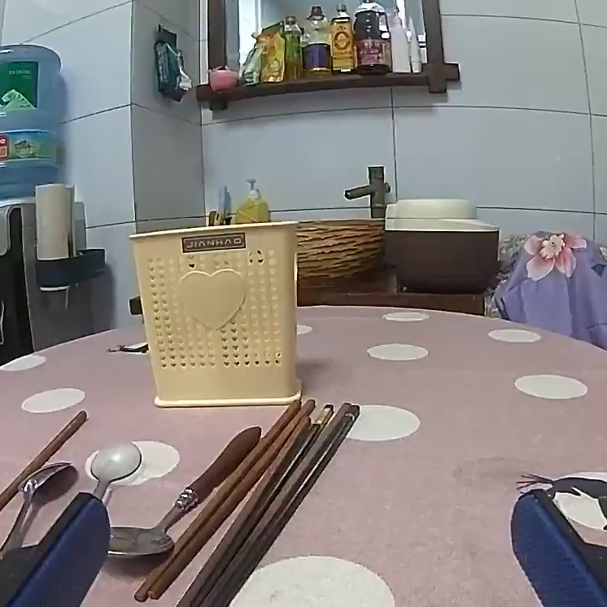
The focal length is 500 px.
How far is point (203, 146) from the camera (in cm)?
145.1
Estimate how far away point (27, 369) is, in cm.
57.9
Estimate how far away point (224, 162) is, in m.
1.453
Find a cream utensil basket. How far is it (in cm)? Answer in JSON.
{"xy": [215, 288], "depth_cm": 40.5}
